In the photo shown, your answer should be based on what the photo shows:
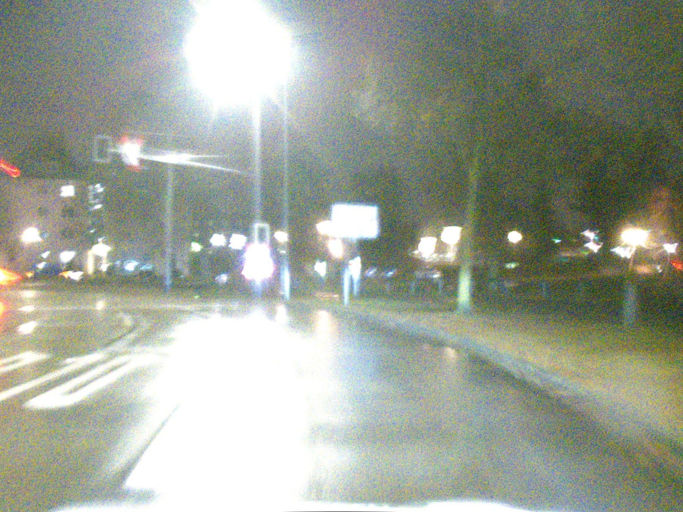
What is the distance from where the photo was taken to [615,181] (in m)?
12.1

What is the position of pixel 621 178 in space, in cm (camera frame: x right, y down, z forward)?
(490, -130, 1211)

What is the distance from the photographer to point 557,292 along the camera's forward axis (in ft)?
102

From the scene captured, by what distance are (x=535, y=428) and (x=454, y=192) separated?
1585 centimetres

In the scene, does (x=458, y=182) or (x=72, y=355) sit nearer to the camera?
(x=72, y=355)

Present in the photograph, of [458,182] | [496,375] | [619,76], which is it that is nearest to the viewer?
[496,375]

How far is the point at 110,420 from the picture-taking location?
6.64 meters

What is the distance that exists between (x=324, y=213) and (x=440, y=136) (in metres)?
6.95

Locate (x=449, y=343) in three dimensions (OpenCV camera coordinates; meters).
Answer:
(2.12, 1.65, 13.60)

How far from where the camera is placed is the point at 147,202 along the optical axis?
28454mm

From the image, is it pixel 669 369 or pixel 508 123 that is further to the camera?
pixel 508 123

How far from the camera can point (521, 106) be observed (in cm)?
1808

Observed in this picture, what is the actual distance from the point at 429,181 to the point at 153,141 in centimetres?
1154

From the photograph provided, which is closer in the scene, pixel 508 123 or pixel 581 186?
pixel 581 186

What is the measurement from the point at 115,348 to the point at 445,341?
6.43m

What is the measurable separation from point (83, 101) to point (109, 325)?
13813 mm

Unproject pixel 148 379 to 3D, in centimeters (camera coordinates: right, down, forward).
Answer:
(-255, 155, 911)

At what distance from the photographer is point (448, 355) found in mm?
11621

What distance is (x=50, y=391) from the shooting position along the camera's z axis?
819 centimetres

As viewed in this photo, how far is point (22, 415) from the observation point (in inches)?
275

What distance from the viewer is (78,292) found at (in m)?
41.0

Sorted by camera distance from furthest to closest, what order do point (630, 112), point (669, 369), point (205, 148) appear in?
point (205, 148) → point (630, 112) → point (669, 369)

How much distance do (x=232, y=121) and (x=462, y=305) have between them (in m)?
31.8
